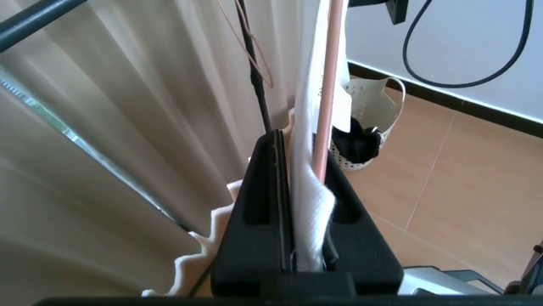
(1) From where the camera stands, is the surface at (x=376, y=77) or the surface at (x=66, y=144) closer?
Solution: surface at (x=66, y=144)
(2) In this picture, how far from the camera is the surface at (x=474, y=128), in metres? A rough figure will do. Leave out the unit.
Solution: 1.5
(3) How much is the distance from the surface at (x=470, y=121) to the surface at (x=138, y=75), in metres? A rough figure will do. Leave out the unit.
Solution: 1.6
